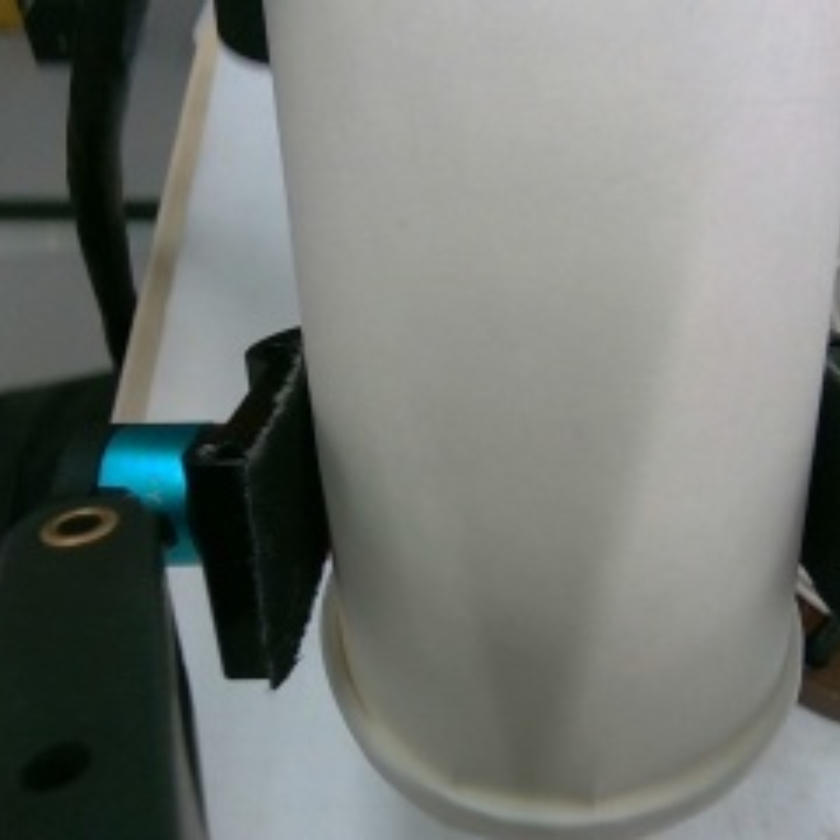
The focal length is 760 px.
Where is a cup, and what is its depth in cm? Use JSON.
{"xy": [561, 351], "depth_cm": 6.8}
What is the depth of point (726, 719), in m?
0.090
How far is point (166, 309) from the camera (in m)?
0.278
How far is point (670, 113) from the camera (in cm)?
6.1
